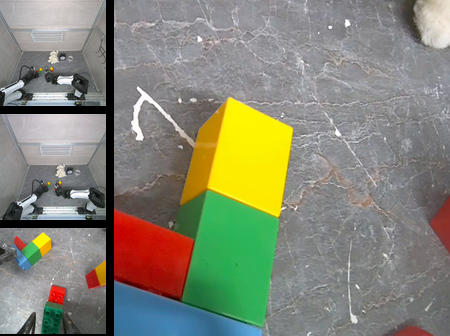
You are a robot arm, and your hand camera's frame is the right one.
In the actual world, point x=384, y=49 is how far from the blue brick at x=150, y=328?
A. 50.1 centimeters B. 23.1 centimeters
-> B
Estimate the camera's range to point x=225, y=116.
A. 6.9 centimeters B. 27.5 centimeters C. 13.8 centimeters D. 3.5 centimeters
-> C
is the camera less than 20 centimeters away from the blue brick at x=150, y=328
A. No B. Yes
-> B
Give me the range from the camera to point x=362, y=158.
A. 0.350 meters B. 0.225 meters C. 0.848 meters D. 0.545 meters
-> B
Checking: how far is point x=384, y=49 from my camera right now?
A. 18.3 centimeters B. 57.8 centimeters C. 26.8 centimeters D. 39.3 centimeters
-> C
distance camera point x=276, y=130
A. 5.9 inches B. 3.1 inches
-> A
